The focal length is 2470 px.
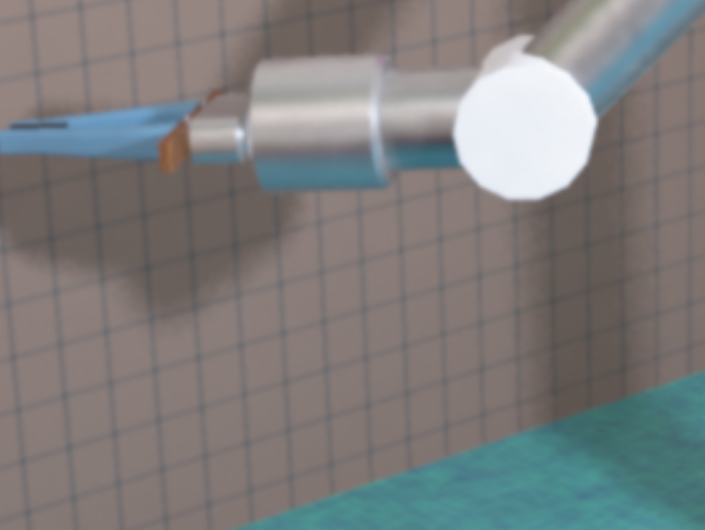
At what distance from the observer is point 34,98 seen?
4.601 ft

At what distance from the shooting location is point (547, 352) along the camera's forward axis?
170.2cm

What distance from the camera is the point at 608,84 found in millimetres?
1211

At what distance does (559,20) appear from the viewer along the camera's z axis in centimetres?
121.7

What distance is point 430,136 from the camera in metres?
1.227

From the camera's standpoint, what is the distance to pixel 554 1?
5.379 feet
